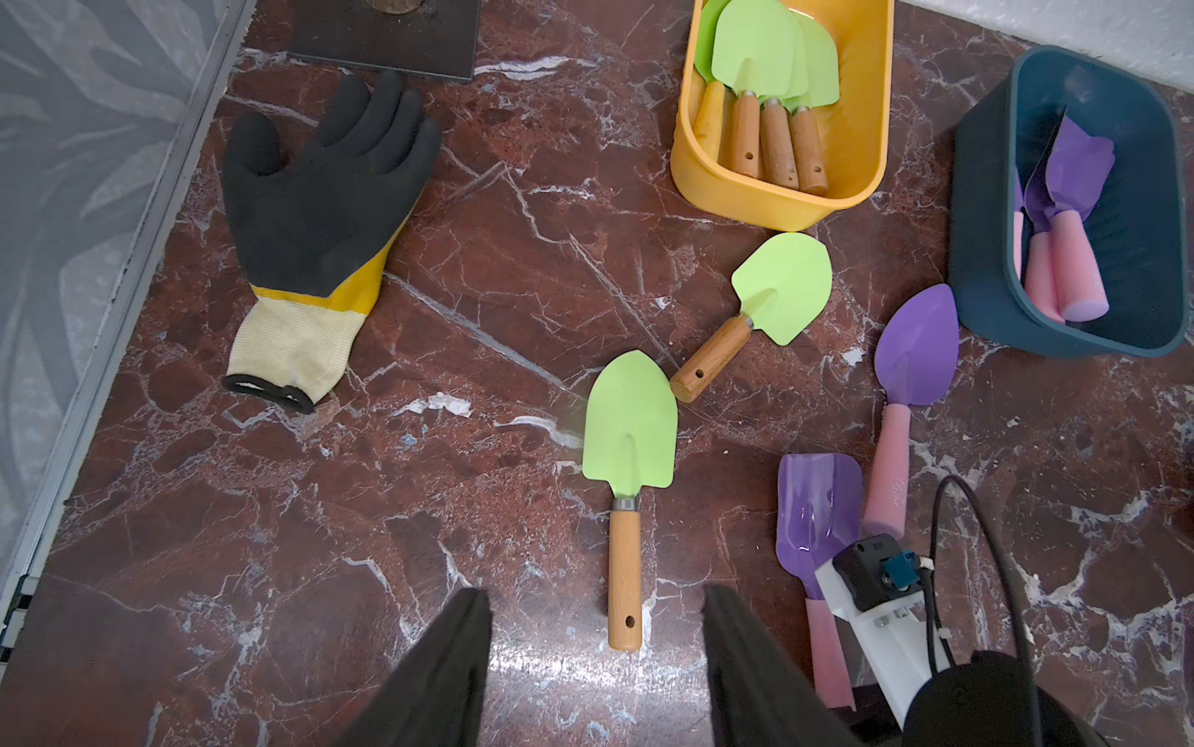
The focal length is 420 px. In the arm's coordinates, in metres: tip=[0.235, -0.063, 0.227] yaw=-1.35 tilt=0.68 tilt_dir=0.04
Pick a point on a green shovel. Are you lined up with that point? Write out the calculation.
Green shovel: at (629, 440)
Where the gripper would land if it went straight down: (550, 508)
Gap right in the image ≈ 0.059 m
Gap up in the image ≈ 0.046 m
Image right, in the arm's axes = (cos(yaw), sin(yaw)) = (cos(-1.35), sin(-1.35)) = (0.219, -0.976)
Image up, in the arm's axes = (-sin(yaw), cos(yaw)) = (0.976, 0.219)
Move = gap right × image right + gap up × image up = 0.059 × (0.219, -0.976) + 0.046 × (0.976, 0.219) = (0.058, -0.048) m
Target = tip + move = (0.235, -0.063) + (0.058, -0.048) = (0.293, -0.111) m
Distance to move = √(0.058² + (-0.048)²) = 0.075 m
Lined up (within 0.02 m)? 0.075 ≥ 0.02, so no
